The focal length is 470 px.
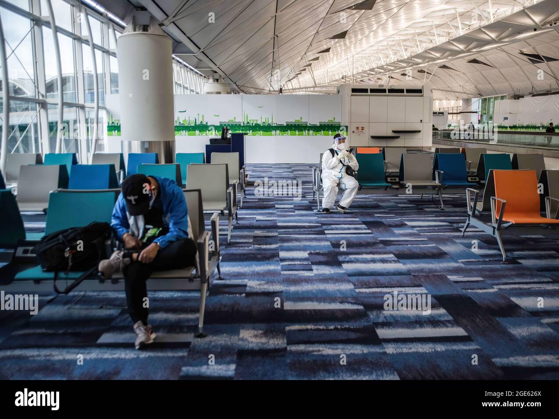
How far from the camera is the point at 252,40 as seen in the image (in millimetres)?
19747

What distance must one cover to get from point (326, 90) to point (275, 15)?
182ft

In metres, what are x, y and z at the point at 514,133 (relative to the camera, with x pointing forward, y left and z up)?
(24.54, -12.28, 4.00)

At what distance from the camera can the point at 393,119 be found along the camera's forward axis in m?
18.9

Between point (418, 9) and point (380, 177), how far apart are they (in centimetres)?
1835

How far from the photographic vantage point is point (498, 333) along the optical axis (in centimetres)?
365

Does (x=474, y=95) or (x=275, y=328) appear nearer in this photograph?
(x=275, y=328)

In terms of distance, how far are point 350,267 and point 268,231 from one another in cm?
217

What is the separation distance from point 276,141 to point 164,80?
1073 centimetres

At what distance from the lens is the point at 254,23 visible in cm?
1650

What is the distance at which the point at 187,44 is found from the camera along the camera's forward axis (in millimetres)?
15209

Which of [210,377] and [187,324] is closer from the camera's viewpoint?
[210,377]

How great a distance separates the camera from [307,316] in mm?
4001

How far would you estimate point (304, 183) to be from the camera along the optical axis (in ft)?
44.3

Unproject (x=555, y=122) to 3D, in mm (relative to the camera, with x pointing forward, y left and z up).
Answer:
(33503, -19695, 6173)

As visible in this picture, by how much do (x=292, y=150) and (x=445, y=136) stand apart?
19.2 metres

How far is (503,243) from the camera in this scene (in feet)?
21.1

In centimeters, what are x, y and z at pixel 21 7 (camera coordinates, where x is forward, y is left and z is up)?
(913, 503, 394)

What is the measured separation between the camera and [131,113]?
31.2 feet

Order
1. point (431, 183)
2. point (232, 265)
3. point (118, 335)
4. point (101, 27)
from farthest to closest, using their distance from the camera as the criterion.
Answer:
point (101, 27) > point (431, 183) > point (232, 265) > point (118, 335)

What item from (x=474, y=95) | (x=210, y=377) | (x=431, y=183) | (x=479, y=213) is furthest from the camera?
(x=474, y=95)

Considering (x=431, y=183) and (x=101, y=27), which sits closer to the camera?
(x=431, y=183)
